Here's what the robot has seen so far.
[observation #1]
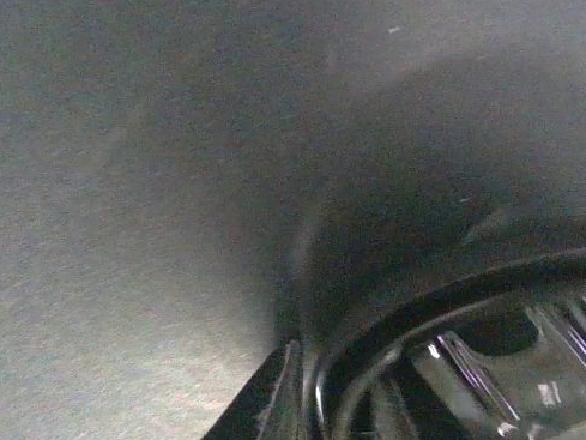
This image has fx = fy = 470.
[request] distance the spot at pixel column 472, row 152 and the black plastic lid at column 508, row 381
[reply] 0.049m.
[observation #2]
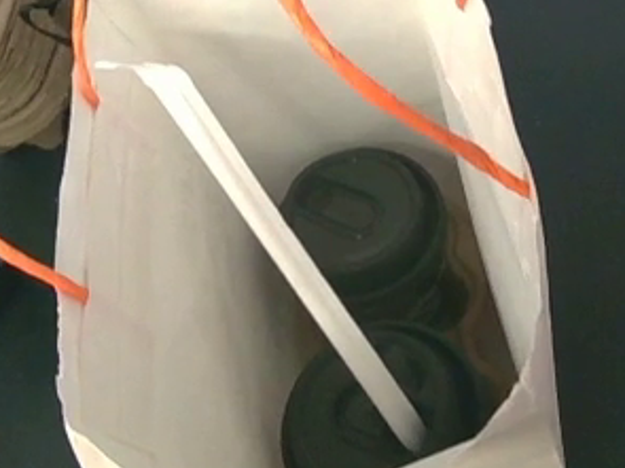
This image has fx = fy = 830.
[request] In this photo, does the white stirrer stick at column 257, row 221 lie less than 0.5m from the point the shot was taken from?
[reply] Yes.
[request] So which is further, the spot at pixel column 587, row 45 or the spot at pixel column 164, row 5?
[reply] The spot at pixel column 587, row 45.
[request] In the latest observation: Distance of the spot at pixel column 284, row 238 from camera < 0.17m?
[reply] No.
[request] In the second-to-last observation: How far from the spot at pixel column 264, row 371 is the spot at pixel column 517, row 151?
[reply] 0.059m.
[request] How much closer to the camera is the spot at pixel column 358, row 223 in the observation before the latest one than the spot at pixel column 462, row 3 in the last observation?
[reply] 0.169m.
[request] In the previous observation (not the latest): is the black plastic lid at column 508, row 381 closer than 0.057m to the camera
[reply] No.
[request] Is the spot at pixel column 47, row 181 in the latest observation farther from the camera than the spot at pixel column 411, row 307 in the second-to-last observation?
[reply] Yes.
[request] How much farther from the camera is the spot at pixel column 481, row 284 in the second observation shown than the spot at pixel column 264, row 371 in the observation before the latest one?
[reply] 0.363m.
